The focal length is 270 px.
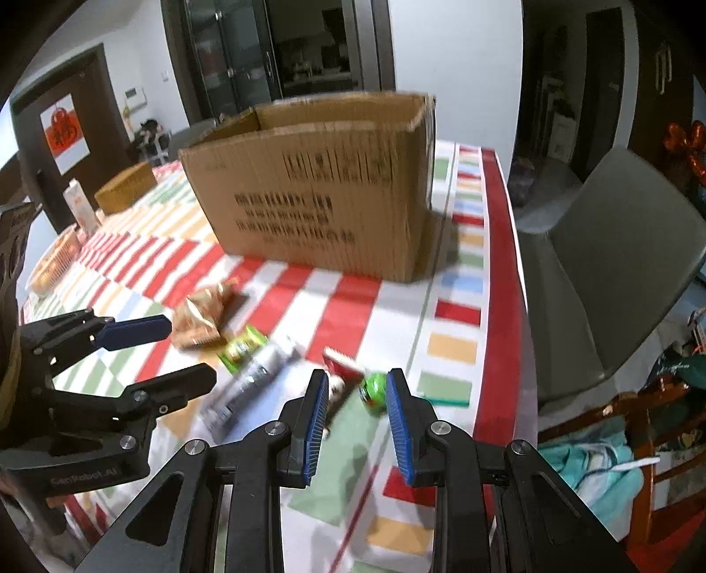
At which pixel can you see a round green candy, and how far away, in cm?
(373, 390), 17.0 cm

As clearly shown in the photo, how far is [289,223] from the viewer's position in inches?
9.20

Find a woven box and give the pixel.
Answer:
(126, 187)

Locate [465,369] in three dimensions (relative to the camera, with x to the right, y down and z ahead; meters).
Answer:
(0.083, 0.050, 0.194)

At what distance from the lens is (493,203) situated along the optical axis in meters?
0.34

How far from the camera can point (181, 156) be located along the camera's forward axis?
0.653 ft

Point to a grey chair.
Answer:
[618, 247]

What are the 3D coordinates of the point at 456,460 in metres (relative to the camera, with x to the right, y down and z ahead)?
(0.027, 0.043, 0.062)

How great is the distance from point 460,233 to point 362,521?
30.0 centimetres

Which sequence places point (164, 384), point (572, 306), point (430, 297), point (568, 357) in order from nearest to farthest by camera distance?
1. point (164, 384)
2. point (430, 297)
3. point (568, 357)
4. point (572, 306)

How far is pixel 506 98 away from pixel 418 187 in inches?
48.37

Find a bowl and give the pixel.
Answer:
(49, 265)

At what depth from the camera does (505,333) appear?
20.7 centimetres

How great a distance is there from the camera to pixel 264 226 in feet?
0.81

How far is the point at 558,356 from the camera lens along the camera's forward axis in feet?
1.42

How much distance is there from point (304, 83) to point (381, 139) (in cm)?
371.7

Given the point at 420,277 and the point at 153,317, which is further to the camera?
the point at 420,277

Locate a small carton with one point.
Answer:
(80, 207)

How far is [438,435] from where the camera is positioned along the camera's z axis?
0.242 ft

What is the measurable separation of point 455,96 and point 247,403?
4.513ft

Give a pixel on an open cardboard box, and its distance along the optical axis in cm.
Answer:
[318, 194], 19.6 cm

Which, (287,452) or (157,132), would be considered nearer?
(287,452)

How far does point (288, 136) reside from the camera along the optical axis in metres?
0.16
